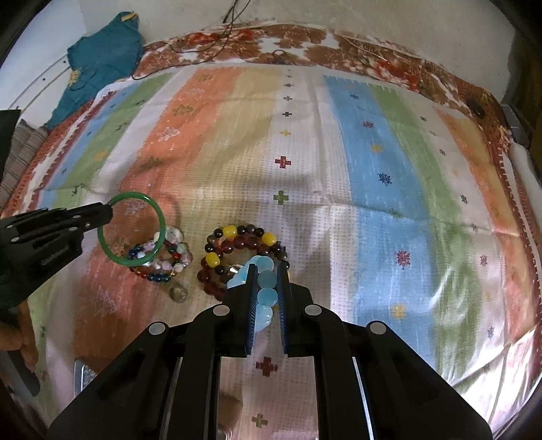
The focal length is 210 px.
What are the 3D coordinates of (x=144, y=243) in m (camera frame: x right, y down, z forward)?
(-0.146, 0.025, 0.209)

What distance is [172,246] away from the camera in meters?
0.205

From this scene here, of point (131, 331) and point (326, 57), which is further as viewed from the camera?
point (326, 57)

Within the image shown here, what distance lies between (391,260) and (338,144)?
176 mm

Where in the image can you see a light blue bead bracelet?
[266,294]

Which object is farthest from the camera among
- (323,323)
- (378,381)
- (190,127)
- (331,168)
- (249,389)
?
(190,127)

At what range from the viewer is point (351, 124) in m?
0.303

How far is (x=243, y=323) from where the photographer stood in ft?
0.221

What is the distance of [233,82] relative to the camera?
14.48 inches

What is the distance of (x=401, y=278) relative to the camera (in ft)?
0.614

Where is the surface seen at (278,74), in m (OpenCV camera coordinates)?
(0.019, -0.338, 0.393)

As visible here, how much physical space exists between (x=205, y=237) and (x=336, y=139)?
22.6cm

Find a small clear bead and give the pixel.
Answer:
[178,291]

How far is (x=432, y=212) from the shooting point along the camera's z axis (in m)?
0.227

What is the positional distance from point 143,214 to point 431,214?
38.2cm

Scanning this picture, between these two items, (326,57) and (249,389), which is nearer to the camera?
(249,389)

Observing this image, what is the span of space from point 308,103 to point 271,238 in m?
0.271

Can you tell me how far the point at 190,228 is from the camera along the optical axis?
0.711ft

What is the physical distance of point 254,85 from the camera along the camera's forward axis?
36.3 cm
